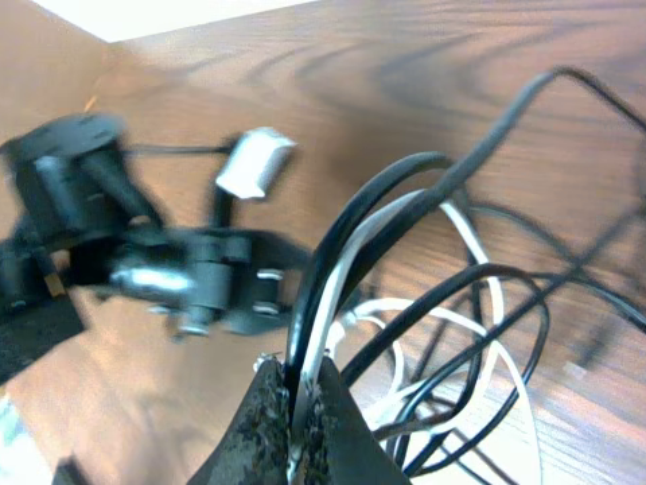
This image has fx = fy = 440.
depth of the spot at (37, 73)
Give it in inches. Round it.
32 inches from the camera.
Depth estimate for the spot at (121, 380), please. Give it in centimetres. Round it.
Its depth is about 63 centimetres.
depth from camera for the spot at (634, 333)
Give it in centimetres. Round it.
The depth is 29 centimetres.
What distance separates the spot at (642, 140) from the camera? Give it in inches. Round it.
Looks like 12 inches.
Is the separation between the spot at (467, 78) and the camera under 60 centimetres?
yes
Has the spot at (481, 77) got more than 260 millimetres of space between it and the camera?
yes
